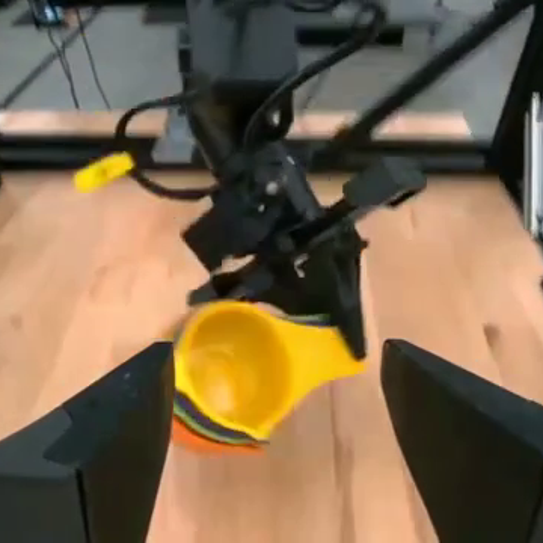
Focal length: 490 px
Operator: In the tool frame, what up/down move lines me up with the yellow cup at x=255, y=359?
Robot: 7.2 centimeters down
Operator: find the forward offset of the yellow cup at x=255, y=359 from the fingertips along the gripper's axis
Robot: approximately 12.8 centimeters
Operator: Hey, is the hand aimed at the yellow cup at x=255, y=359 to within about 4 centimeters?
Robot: no
